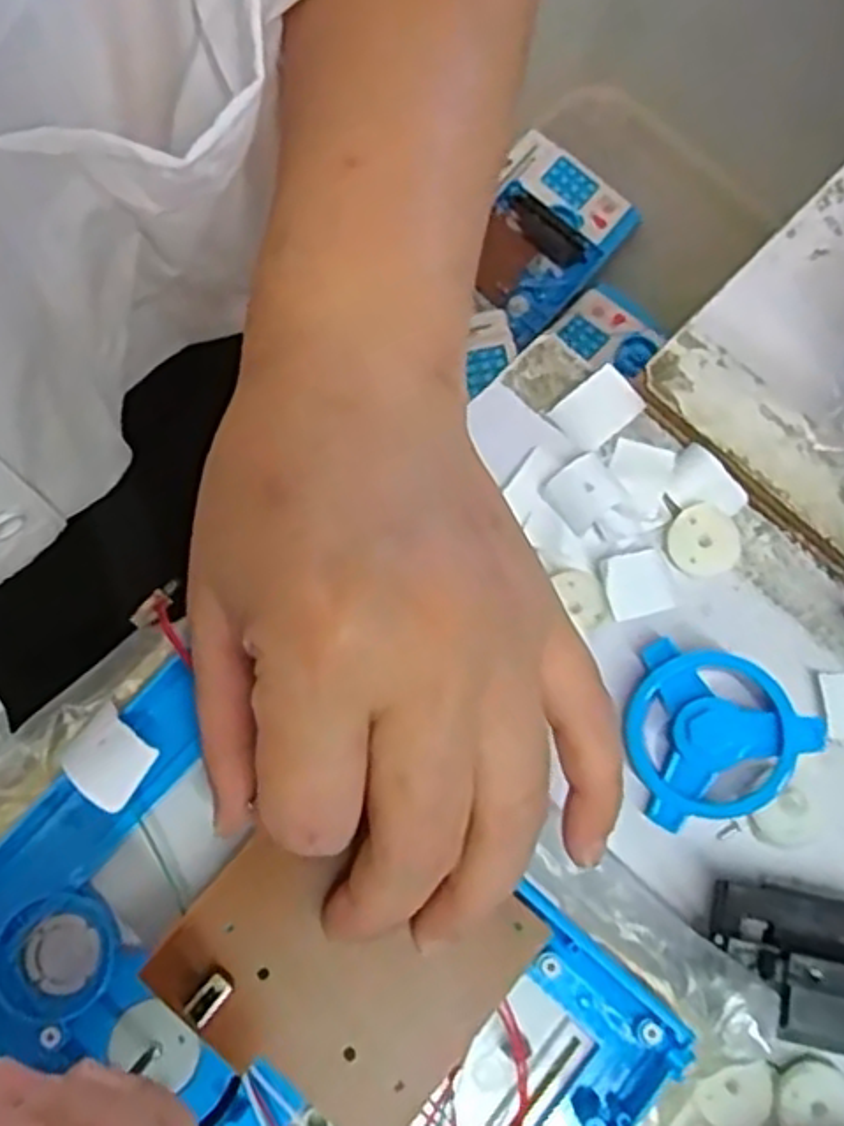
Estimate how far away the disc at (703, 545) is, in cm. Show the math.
Edges: (664, 542), (742, 542)
Actual size ≈ 2.5 cm
Size in the image = 742 − 664 = 78 px
Focal length ≈ 990 px
Distance = focal length × actual size ÷ size in the image = 990 × 2.5 ÷ 78 = 31.7 cm
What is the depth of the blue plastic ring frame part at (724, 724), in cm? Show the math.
Edges: (623, 734), (827, 734)
Actual size ≈ 6.1 cm
Size in the image = 827 − 623 = 204 px
Distance = focal length × actual size ÷ size in the image = 990 × 6.1 ÷ 204 = 29.6 cm
